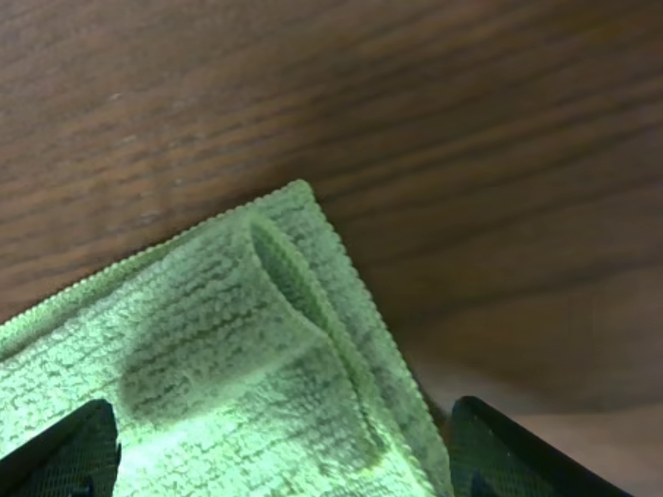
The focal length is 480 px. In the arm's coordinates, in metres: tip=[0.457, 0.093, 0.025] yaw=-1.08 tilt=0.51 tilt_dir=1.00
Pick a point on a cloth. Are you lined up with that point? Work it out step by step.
Cloth: at (220, 334)
Spot straight below the gripper: (297, 407)
Offset right in the image ≈ -0.019 m
Offset up in the image ≈ 0.017 m
Image right, in the arm's axes = (cos(yaw), sin(yaw)) = (cos(-1.08), sin(-1.08)) = (0.471, -0.882)
Image up, in the arm's axes = (-sin(yaw), cos(yaw)) = (0.882, 0.471)
Move = offset right × image right + offset up × image up = -0.019 × (0.471, -0.882) + 0.017 × (0.882, 0.471) = (0.006, 0.025) m
Goal = tip + move = (0.457, 0.093) + (0.006, 0.025) = (0.463, 0.118) m
Length of the move = √(0.006² + 0.025²) = 0.026 m
Lined up (within 0.02 m)? 0.026 ≥ 0.02, so no
